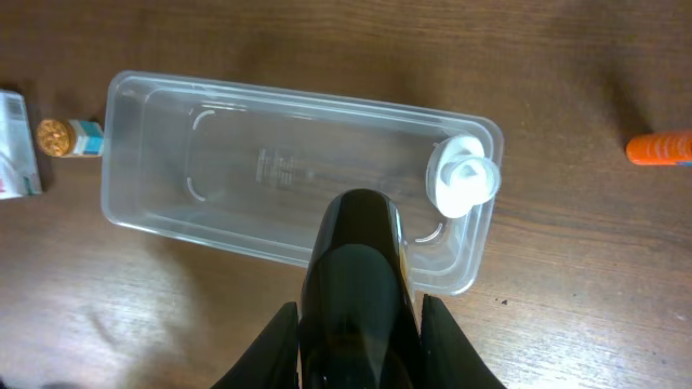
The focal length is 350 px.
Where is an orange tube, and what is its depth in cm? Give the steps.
Location: (656, 149)
Edges: (659, 134), (659, 164)
Span in pixels = 164 - 134 = 30 px
Physical span ≈ 2.5 cm
Distance from the camera = focal length * physical span / span in pixels = 350 * 2.5 / 30 = 29.2 cm
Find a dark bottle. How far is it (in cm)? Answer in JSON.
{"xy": [359, 330], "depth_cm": 7.2}
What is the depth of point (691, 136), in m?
0.25
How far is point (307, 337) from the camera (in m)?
0.08
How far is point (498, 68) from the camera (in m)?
0.33
